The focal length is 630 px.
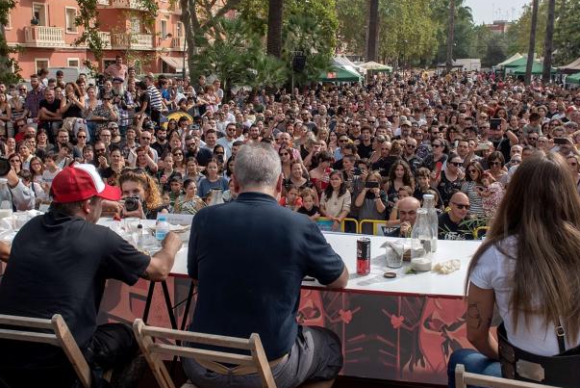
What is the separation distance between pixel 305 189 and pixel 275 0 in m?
13.6

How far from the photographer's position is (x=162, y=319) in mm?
4145

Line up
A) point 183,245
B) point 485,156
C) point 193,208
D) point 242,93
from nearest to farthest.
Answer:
1. point 183,245
2. point 193,208
3. point 485,156
4. point 242,93

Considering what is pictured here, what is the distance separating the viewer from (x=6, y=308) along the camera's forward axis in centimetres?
276

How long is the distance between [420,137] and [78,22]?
472 inches

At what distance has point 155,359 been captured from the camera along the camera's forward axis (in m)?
2.70

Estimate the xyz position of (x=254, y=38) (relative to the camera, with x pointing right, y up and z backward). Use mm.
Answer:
(-1216, 5261, -21387)

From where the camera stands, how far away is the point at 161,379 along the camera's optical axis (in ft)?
9.18

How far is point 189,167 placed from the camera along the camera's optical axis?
7940 millimetres

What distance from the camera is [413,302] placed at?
3.81 m

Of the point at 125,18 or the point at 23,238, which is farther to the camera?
the point at 125,18

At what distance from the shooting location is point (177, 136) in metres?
9.84

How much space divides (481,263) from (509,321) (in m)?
0.24

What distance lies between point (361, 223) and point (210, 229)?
12.5ft

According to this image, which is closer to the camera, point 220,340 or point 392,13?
point 220,340

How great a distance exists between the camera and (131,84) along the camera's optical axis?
15204 mm

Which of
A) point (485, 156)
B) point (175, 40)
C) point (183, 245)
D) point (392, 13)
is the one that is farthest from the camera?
point (392, 13)

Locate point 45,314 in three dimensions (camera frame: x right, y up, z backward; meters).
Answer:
(-1.07, -0.52, -2.73)

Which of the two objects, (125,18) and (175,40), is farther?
(175,40)

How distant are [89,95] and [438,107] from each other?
1112 cm

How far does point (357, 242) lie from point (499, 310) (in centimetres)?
109

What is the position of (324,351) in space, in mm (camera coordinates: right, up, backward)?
(164, -755, -3041)

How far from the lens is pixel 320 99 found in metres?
19.9
